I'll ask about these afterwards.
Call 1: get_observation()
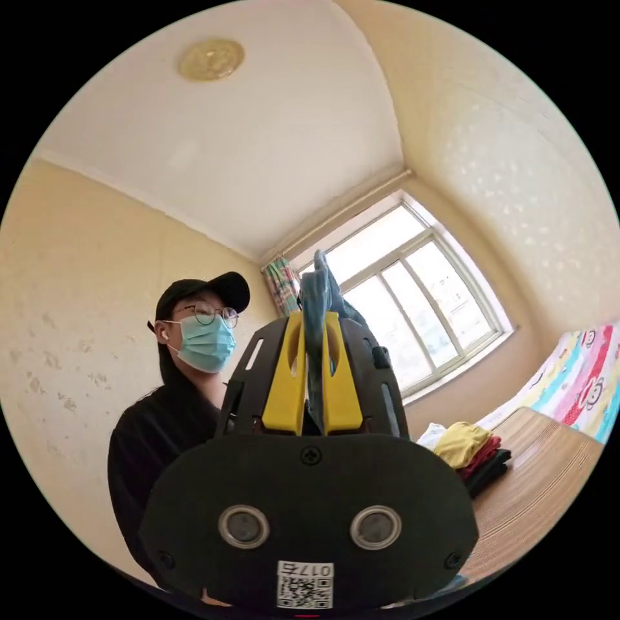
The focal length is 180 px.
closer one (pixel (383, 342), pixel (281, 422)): Pixel (281, 422).
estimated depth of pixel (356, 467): 1.6 in.
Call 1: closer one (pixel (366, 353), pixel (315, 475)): Pixel (315, 475).
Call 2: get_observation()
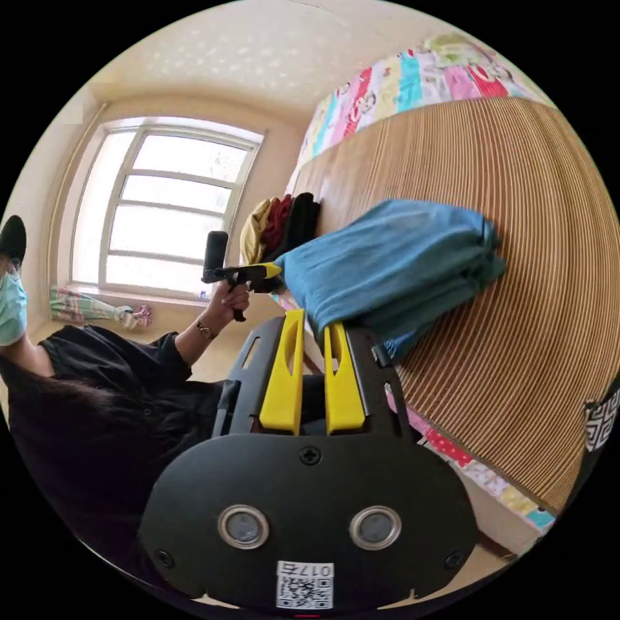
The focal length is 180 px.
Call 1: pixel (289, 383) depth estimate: 2.9 in.
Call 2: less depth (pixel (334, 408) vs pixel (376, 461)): Pixel (376, 461).
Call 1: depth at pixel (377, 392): 2.7 in.
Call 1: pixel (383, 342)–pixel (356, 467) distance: 74.8 in.
